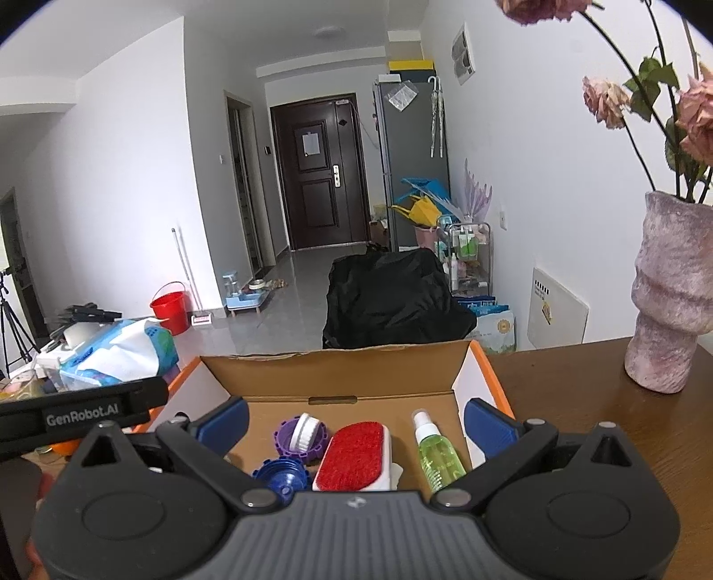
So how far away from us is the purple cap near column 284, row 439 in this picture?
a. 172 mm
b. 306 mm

b.

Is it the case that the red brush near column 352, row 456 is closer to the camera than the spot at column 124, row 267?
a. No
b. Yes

b.

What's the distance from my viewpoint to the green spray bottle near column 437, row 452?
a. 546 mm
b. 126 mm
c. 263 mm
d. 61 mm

c.

